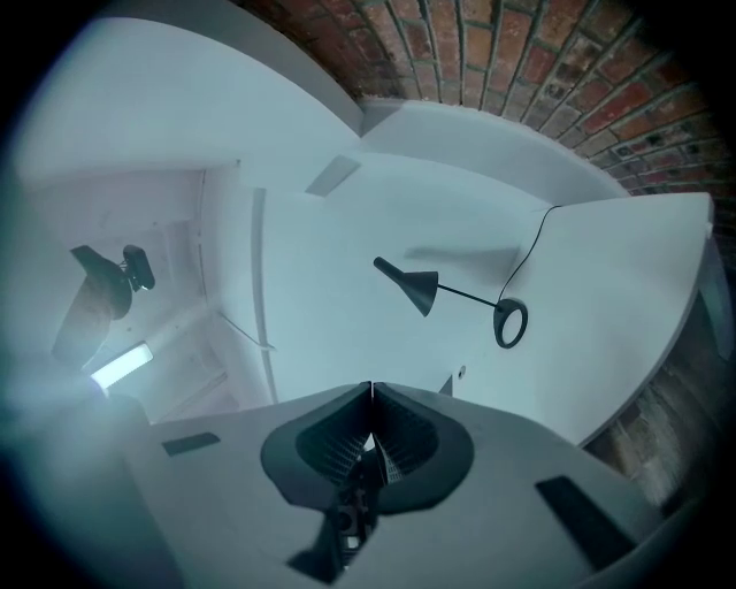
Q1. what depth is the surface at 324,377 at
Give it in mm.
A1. 1123 mm.

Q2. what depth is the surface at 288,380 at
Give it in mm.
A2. 1356 mm.

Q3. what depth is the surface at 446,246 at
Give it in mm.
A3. 603 mm.

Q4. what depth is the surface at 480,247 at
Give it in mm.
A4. 558 mm.

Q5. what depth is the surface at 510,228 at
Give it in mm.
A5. 493 mm.

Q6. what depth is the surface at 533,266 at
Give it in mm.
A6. 394 mm.

